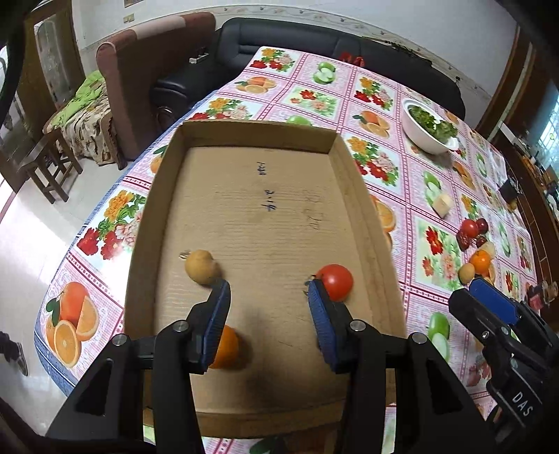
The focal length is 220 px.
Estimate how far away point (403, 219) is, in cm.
23.8
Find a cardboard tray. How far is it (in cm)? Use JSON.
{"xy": [212, 199], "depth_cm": 21.6}
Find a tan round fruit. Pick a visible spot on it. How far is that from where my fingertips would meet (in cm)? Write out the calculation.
Where the fingertips would meet: at (268, 285), depth ≈ 13.1 cm
Tan round fruit: at (201, 267), depth ≈ 15.5 cm
Forward = object depth − fingertip depth = 15.5 − 13.1 = 2.4 cm
Right of the fingertips ≈ -5.1 cm
Down from the fingertips ≈ -0.6 cm
Total distance = √(forward² + right² + down²) = √(2.4² + (-5.1)² + (-0.6)²) = 5.7 cm
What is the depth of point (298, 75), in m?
0.39
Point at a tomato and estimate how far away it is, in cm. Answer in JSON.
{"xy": [336, 278], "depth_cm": 15.4}
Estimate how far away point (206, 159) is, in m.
0.25
